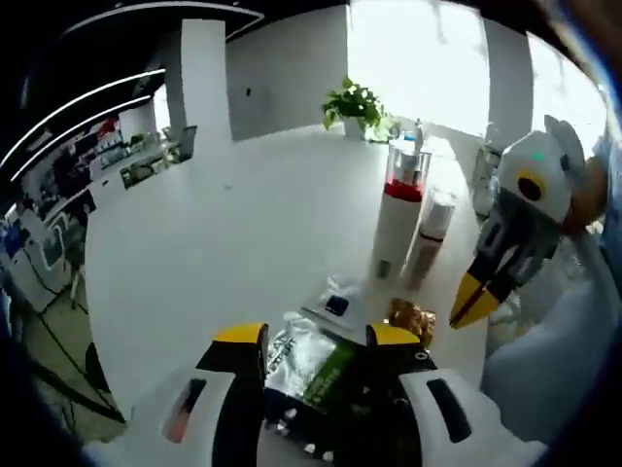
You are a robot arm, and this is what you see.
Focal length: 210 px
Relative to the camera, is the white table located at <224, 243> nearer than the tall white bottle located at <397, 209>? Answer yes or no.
No.

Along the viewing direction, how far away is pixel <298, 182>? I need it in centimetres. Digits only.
50.9

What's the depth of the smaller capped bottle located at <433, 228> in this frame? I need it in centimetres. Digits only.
17.9

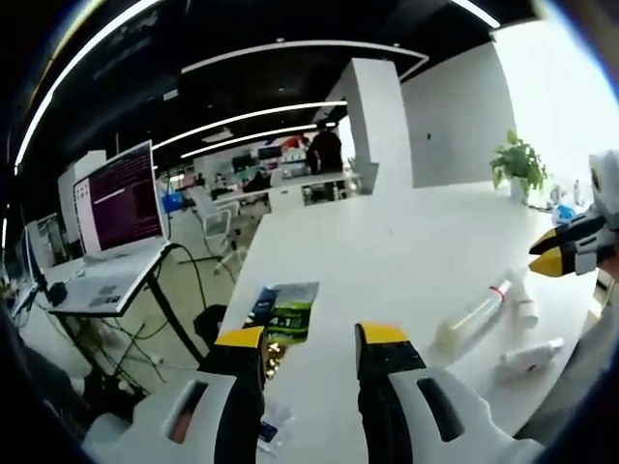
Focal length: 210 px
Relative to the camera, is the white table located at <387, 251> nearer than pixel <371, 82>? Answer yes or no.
Yes.

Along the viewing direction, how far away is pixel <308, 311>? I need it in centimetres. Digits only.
32.6

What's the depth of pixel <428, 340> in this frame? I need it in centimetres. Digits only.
21.6

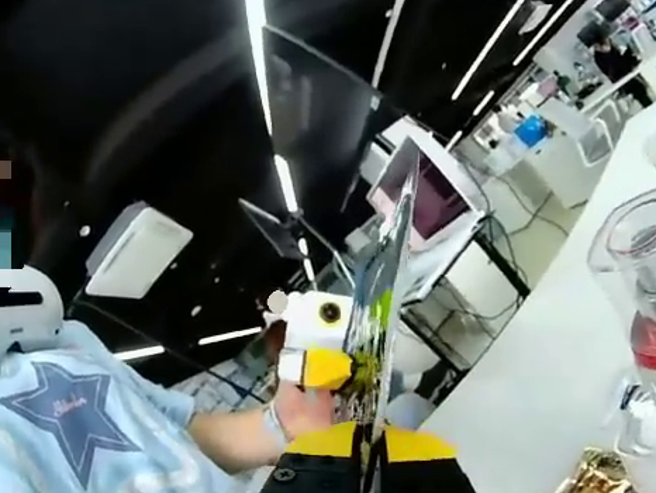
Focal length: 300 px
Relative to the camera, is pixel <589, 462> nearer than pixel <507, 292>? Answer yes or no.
Yes.

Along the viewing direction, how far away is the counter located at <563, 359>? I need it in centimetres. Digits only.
21.8

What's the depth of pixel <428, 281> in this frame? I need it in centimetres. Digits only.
52.6

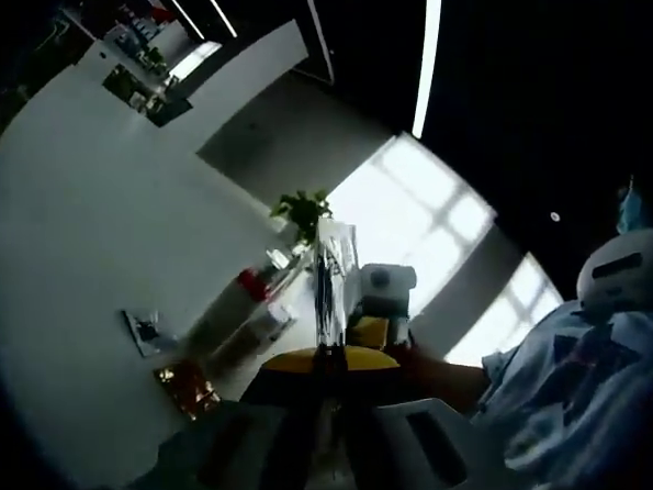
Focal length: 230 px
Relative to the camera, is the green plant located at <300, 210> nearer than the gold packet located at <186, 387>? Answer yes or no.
No.

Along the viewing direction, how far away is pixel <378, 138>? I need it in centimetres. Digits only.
278.5

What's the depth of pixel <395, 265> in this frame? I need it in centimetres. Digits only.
29.1

